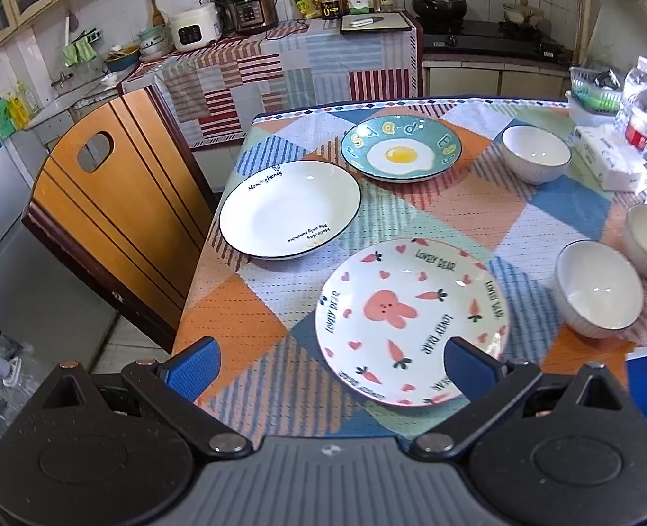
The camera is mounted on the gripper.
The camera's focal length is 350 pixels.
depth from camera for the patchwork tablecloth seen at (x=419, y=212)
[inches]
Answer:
Looks like 19.0 in.
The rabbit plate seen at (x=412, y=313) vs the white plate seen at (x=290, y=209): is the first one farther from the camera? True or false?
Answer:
false
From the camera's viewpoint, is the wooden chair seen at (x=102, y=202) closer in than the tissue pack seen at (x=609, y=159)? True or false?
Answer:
false
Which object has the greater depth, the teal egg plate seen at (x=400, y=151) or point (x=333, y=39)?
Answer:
point (x=333, y=39)
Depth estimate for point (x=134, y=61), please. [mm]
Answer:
Looks like 1459 mm.
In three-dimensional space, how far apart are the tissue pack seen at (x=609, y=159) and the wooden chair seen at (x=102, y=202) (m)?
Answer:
Straight line: 0.869 m.
